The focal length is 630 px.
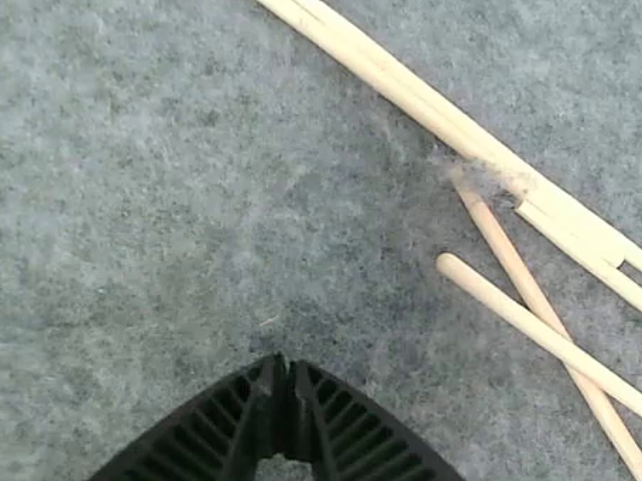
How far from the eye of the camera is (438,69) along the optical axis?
0.653 ft

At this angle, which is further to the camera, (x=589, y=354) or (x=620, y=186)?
(x=620, y=186)

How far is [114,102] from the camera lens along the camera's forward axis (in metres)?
0.165

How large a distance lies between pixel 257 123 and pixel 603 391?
127 mm

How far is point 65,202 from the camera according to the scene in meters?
0.155

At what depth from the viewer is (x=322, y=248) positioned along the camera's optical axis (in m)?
0.171

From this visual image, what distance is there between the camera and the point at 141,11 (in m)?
0.174

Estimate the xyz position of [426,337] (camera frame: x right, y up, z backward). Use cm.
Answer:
(2.9, -2.7, -17.4)

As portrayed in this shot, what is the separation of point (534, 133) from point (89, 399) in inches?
5.99

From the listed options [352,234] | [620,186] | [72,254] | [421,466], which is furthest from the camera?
[620,186]

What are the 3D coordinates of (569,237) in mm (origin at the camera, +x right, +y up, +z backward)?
(76, 1, -193)

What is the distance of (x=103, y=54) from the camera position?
0.167m

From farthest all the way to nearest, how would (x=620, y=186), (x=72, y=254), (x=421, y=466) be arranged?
1. (x=620, y=186)
2. (x=72, y=254)
3. (x=421, y=466)

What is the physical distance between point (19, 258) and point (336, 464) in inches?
3.64

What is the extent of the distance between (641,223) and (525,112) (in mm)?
54

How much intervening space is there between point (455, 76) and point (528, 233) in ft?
0.176

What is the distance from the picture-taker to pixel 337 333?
0.166 metres

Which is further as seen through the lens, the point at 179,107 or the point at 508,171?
the point at 508,171

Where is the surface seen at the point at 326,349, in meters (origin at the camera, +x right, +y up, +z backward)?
(0.001, -0.028, -0.164)

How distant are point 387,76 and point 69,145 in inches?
3.51

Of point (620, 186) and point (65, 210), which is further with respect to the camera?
point (620, 186)

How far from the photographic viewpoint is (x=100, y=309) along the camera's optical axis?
0.492 feet

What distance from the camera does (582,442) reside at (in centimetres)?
18.1
